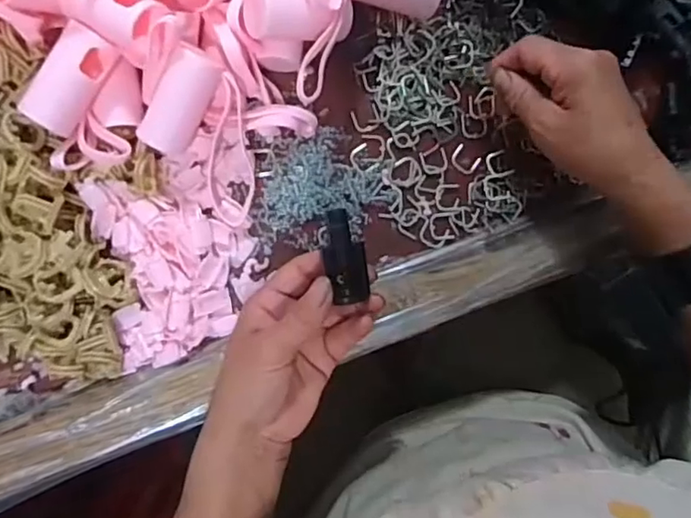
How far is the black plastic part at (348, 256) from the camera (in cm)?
34.0
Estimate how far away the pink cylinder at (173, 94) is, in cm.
35.5
